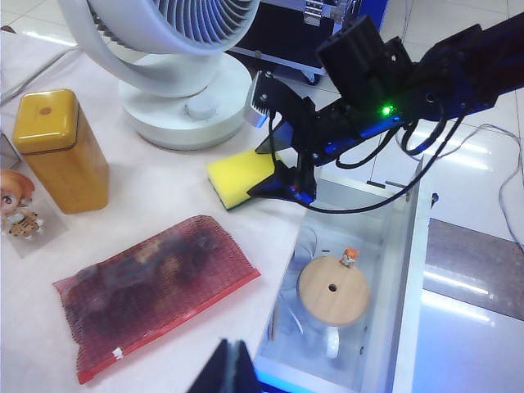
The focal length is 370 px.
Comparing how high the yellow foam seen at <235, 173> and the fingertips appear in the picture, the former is higher.
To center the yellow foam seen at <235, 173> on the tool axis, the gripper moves 40 mm left and 137 mm down.
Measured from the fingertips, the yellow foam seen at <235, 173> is 418 mm away.
